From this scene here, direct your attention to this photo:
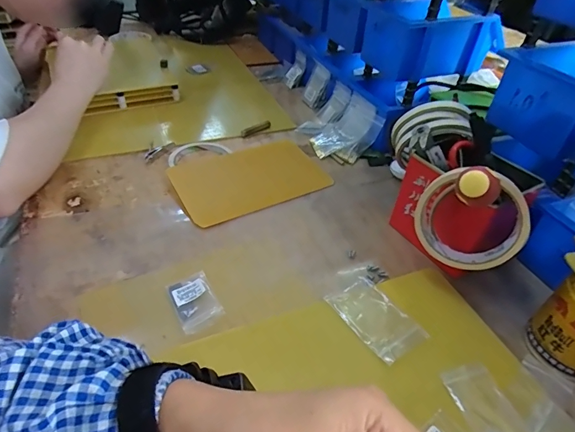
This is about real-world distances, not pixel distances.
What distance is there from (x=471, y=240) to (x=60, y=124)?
1.736 feet

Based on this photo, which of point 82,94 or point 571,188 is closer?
point 571,188

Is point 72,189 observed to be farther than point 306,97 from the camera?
No

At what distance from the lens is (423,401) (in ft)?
1.01

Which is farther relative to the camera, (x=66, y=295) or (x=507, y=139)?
(x=507, y=139)

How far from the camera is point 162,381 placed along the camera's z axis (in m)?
0.20

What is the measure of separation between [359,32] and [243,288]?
0.43 metres

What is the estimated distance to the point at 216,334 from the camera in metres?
0.34

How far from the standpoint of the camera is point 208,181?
1.583ft

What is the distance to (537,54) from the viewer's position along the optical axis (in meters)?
0.42

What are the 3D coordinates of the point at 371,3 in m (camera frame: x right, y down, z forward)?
(0.121, -0.306, 0.560)

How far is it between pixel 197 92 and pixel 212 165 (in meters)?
0.25

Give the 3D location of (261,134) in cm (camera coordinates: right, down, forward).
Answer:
(-4.2, -13.2, 61.9)

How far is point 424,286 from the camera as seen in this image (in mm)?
400

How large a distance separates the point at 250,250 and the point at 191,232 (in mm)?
75

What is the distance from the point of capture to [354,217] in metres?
0.48

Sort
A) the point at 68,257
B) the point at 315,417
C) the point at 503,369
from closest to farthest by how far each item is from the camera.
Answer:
the point at 315,417
the point at 503,369
the point at 68,257

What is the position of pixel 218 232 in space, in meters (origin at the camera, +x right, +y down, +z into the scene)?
(-0.081, 0.019, 0.441)

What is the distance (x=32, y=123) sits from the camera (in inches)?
18.05

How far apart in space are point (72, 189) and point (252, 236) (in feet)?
0.80

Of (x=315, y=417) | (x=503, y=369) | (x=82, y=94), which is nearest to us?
(x=315, y=417)

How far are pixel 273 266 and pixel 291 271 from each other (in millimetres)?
20

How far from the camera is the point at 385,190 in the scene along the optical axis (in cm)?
52.5
